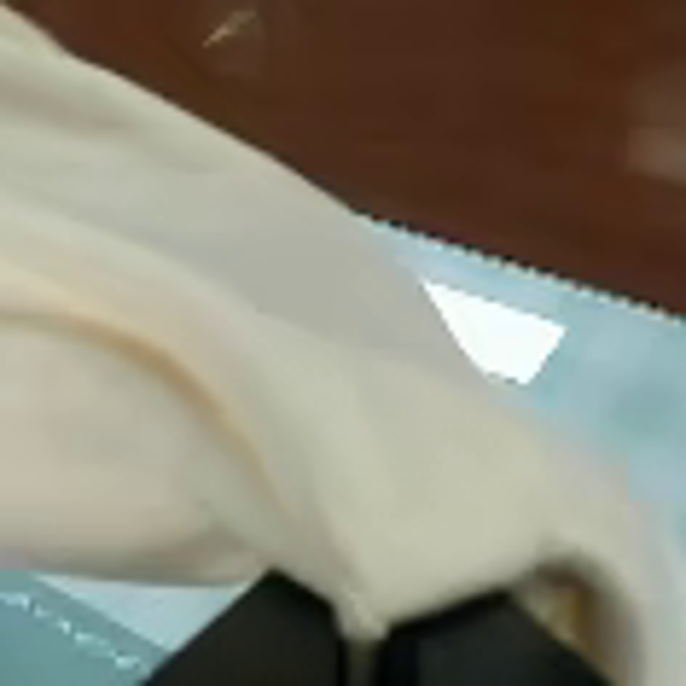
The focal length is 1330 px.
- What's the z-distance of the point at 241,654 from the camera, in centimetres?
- 14.5 centimetres
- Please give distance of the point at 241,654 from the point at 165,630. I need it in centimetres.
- 69.2 centimetres
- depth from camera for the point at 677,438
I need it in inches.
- 32.1 inches
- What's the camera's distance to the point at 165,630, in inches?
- 32.1 inches
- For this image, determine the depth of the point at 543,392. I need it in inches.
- 33.9 inches
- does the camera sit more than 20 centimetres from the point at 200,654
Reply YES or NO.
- NO
